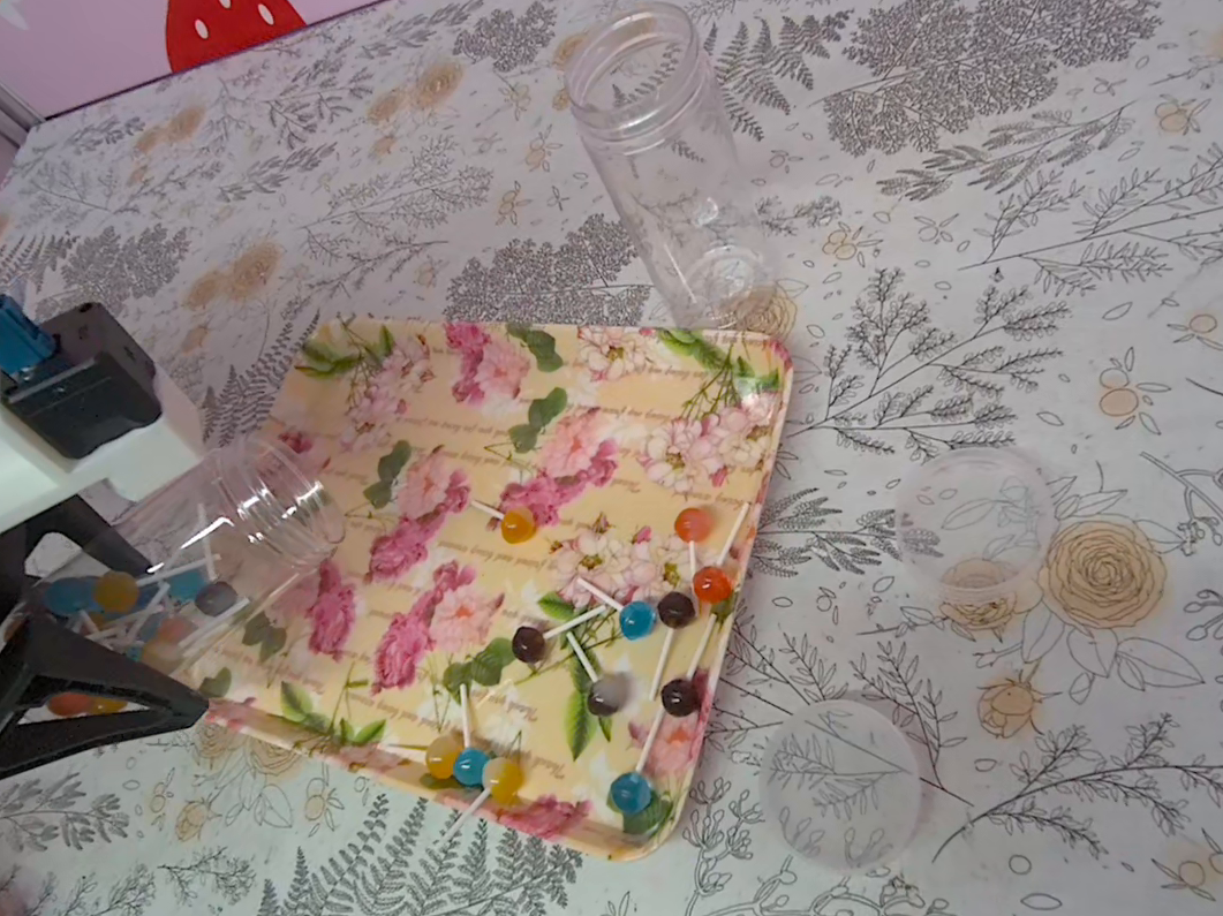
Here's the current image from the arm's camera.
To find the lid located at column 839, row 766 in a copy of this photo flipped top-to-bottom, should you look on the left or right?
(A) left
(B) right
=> B
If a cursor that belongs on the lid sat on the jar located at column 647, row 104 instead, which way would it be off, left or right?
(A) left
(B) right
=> A
